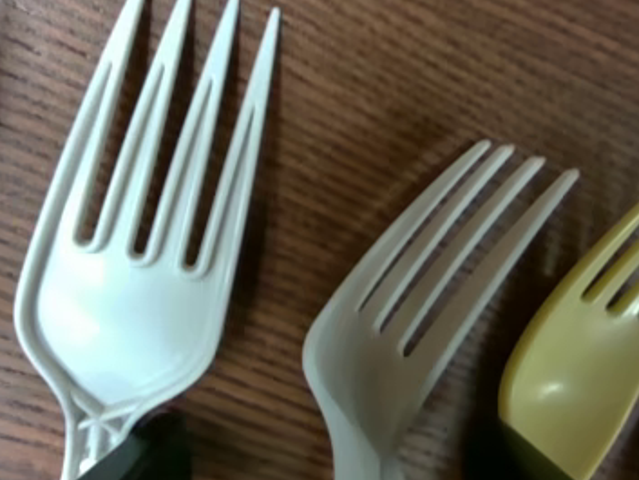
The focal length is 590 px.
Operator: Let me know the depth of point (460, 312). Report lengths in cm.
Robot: 10.0 cm
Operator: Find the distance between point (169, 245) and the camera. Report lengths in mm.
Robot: 83 mm
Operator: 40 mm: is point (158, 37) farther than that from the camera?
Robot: Yep
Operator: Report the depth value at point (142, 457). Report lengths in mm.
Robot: 77 mm
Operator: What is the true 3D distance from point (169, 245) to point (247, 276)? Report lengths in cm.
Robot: 1.6 cm
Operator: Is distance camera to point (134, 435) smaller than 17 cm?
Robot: Yep
